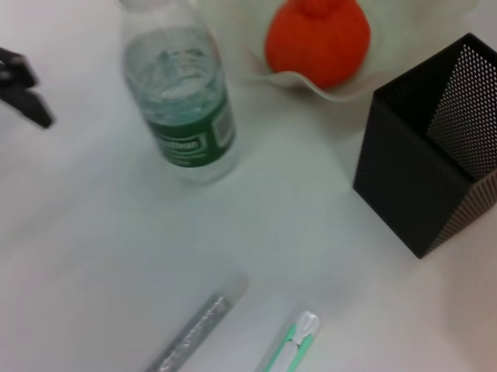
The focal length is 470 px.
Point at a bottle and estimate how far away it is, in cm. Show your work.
Pixel: (180, 93)
Edges: (132, 98), (225, 78)
Size in the image = √((225 − 132)² + (98 − 78)²) = 95 px
True size ≈ 5.8 cm
Depth = focal length × true size / size in the image = 470 × 5.8 / 95 = 28.7 cm
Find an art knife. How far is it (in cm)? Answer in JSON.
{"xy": [291, 349], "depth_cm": 29.8}
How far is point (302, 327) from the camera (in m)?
0.304
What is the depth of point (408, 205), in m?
0.290
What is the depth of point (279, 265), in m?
0.327
